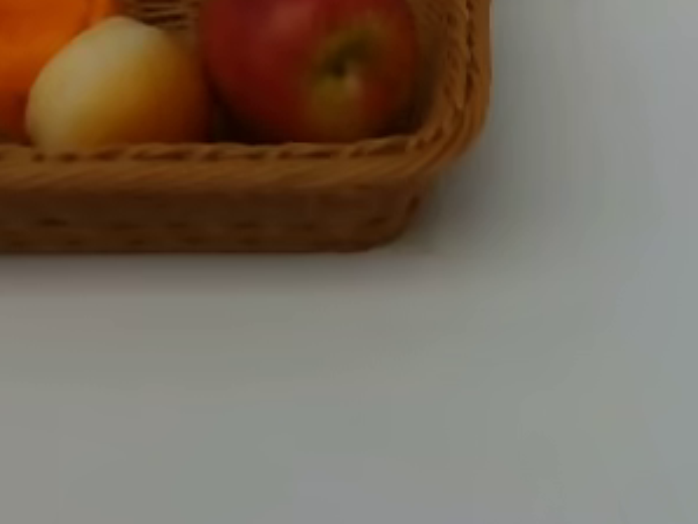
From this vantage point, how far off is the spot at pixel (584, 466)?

475 millimeters

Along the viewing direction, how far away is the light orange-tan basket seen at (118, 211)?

540 millimeters

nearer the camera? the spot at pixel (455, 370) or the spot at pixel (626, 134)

The spot at pixel (455, 370)

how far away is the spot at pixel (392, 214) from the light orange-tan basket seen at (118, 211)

103 millimeters

